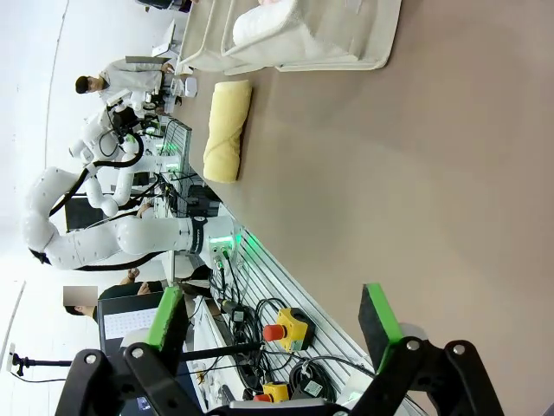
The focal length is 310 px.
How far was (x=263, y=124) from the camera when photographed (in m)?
0.59

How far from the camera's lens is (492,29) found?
0.20 m

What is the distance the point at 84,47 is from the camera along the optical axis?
2906 millimetres

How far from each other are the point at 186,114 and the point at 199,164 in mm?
1165

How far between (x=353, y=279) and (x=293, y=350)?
406 millimetres

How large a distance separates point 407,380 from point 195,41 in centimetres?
84.2

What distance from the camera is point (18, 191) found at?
308.0 centimetres

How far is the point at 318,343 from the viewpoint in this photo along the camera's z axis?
65.6 cm

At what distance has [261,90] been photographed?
604mm

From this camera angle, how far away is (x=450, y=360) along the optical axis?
0.282 feet

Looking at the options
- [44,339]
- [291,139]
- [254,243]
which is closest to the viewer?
[291,139]

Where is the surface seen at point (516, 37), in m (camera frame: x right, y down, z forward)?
(0.204, -0.151, 0.180)

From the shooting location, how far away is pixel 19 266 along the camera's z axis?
10.149 ft

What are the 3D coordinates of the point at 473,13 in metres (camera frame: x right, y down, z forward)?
(0.186, -0.191, 0.213)

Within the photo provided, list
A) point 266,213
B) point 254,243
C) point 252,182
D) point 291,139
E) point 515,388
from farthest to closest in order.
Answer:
point 254,243
point 252,182
point 266,213
point 291,139
point 515,388

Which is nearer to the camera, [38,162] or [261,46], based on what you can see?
[261,46]

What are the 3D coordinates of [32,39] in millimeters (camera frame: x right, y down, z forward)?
(-2948, -2099, 2485)

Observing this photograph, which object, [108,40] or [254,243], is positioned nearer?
[254,243]

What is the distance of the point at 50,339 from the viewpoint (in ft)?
8.10

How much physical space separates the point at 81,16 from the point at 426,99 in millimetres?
4182

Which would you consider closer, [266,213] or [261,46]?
[261,46]

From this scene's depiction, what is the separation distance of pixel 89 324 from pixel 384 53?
140.72 inches

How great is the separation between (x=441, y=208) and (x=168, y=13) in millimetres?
4227
